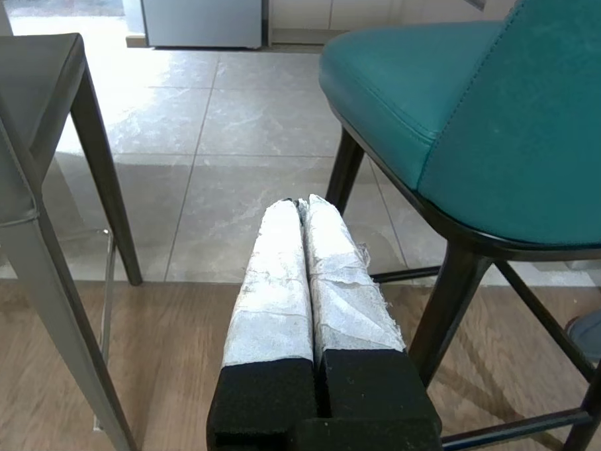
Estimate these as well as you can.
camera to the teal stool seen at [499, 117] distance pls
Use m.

It's roughly 0.299 metres from the lens.

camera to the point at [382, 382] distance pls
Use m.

It's roughly 0.078 metres from the lens.

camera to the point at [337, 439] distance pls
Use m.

It's roughly 0.064 metres from the lens.

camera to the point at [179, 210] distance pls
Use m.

It's roughly 1.198 metres from the lens.

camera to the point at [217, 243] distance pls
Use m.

It's roughly 1.104 metres from the lens.

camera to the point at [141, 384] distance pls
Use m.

It's roughly 0.788 metres from the lens.

